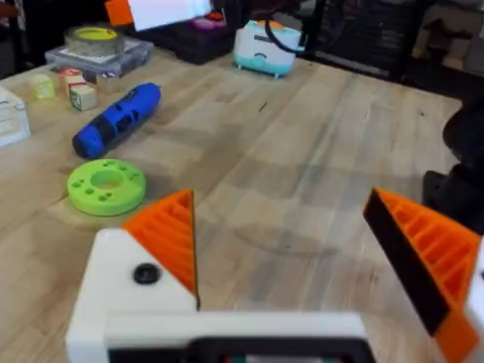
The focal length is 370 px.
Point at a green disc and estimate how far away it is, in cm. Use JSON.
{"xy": [105, 183], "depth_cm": 44.1}
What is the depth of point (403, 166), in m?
0.556
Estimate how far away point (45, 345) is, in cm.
28.6
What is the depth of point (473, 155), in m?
0.370
